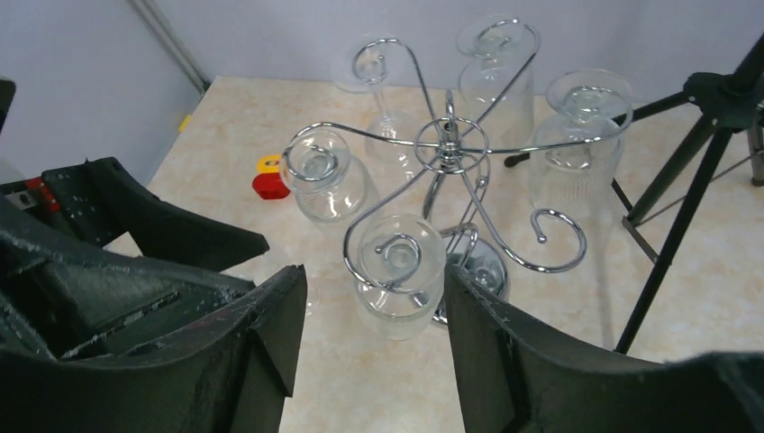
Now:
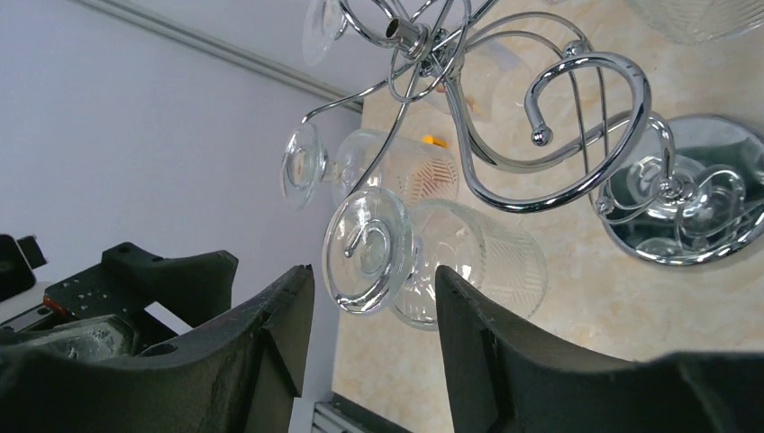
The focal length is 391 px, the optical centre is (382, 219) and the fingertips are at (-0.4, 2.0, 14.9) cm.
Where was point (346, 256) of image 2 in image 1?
[376, 251]
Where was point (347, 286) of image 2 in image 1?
[376, 273]
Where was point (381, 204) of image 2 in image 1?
[414, 231]
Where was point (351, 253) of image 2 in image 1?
[382, 250]
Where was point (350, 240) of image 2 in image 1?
[382, 242]
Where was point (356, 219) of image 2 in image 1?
[388, 230]
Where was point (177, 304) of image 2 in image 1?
[152, 244]
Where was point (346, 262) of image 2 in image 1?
[378, 259]
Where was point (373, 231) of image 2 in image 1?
[406, 246]
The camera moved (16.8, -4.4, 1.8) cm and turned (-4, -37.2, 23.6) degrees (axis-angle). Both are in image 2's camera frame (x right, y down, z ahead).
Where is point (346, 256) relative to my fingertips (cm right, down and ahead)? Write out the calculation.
In image 1: (376, 251)
Lens distortion: small
With the camera's turn undone = (376, 251) rotated by (4, 37.2, -23.6) degrees = (672, 165)
Shift in x = 672 - 346 = 326 px
Pixels from centre = 672 - 382 = 290 px
Depth = (focal length × move right - pixels from centre × move ahead) / shift = (391 × 16.8 - 290 × 1.8) / 326 = (6568.8 - 522) / 326 = 6046.8 / 326 = 18.5 cm
Right of the camera = (x - centre x) × depth / focal length = (346 - 382) × 18.5 / 391 = -1.7 cm
Down from the camera = (y - centre y) × depth / focal length = (256 - 219) × 18.5 / 391 = 1.8 cm
From the fingertips = (right, down, depth) - fingertips = (-1.7, 1.8, 18.5) - (-0.4, 2.0, 14.9) = (-1.3, -0.2, 3.6) cm
Between the fingers? no
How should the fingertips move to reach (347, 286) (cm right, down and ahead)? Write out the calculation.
In image 1: (376, 273)
Lens distortion: small
With the camera's turn undone = (376, 273) rotated by (4, 37.2, -23.6) degrees = (684, 190)
Shift in x = 684 - 347 = 337 px
Pixels from centre = 684 - 382 = 302 px
Depth = (focal length × move right - pixels from centre × move ahead) / shift = (391 × 16.8 - 302 × 1.8) / 337 = (6568.8 - 543.6) / 337 = 6025.2 / 337 = 17.9 cm
Right of the camera = (x - centre x) × depth / focal length = (347 - 382) × 17.9 / 391 = -1.6 cm
Down from the camera = (y - centre y) × depth / focal length = (286 - 219) × 17.9 / 391 = 3.1 cm
From the fingertips = (right, down, depth) - fingertips = (-1.6, 3.1, 17.9) - (-0.4, 2.0, 14.9) = (-1.2, 1.1, 3.0) cm
Between the fingers? no
